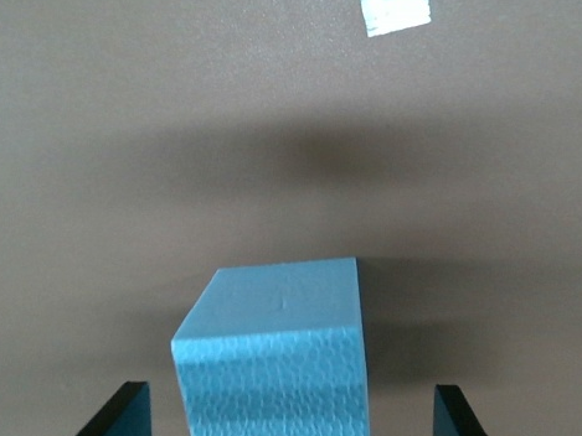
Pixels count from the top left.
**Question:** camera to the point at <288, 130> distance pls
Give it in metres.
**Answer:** 0.192 m

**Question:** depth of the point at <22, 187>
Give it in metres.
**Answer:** 0.211 m

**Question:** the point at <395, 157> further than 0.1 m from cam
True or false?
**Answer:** true

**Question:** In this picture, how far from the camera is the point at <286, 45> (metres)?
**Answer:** 0.182 m

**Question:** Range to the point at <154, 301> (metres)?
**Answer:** 0.220 m

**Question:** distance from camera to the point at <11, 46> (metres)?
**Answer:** 0.194 m

